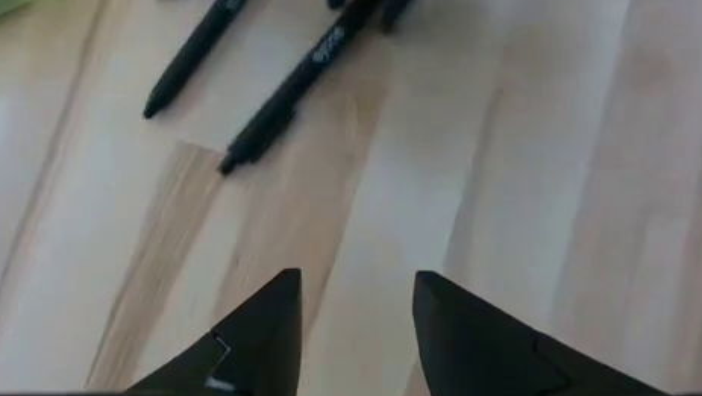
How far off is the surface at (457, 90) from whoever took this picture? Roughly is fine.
about 22cm
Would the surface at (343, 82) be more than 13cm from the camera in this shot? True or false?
true
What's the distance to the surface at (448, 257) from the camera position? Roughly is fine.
about 21cm
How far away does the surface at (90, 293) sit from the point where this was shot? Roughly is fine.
about 21cm
